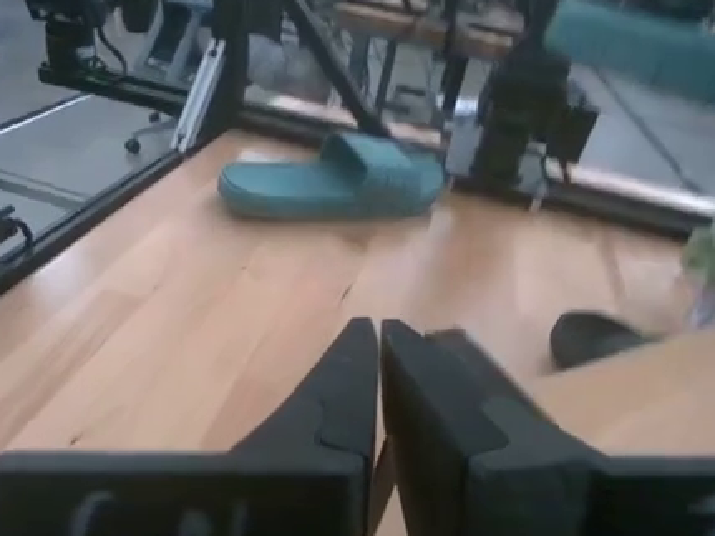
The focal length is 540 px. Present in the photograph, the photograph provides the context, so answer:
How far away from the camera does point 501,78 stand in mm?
619

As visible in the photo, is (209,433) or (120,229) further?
(120,229)

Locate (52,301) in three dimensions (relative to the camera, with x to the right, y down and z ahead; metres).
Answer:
(-0.224, 0.024, 0.375)

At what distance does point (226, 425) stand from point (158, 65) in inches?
25.04

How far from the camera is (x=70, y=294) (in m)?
0.384

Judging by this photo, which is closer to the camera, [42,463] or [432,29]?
[42,463]

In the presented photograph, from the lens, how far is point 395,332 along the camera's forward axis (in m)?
0.095

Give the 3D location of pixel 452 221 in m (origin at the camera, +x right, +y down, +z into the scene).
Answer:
(0.104, -0.052, 0.610)

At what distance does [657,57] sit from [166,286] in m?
0.352

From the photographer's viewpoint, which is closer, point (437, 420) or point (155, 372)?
point (437, 420)

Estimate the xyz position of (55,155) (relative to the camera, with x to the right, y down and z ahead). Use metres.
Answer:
(-1.542, -0.576, 2.614)

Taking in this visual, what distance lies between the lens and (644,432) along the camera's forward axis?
0.570ft

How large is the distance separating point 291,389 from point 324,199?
9.35 inches

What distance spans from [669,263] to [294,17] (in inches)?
20.47

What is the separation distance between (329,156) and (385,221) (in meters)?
0.099

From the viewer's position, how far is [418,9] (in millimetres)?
2034

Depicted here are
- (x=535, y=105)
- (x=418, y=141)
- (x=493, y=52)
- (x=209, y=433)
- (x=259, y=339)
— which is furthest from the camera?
(x=493, y=52)

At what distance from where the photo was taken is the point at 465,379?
0.256ft

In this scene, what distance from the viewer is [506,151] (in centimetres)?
67.2

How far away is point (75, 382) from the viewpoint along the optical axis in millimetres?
318

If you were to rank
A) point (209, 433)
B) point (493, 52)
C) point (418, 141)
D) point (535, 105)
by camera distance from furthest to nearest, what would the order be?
point (493, 52), point (418, 141), point (535, 105), point (209, 433)

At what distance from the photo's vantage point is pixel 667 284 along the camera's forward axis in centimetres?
57.4

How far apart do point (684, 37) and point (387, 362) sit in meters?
0.261
